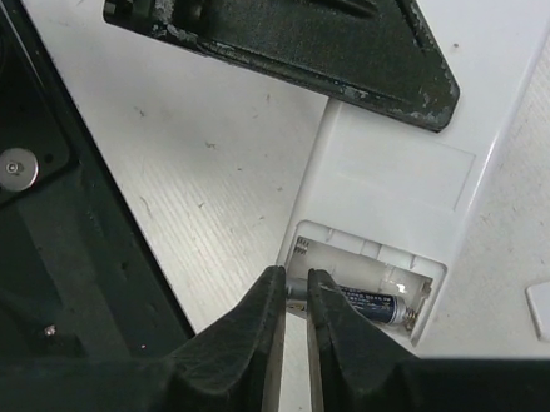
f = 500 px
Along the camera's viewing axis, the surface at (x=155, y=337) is 31.4 cm out.
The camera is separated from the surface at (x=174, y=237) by 32.0 cm.
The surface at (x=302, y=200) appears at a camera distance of 15.0 cm.
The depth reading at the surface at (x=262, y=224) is 31.3 cm.
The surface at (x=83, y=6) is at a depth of 34.7 cm.
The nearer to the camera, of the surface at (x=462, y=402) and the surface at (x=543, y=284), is the surface at (x=462, y=402).
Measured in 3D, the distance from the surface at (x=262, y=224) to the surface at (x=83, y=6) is 19.6 cm.
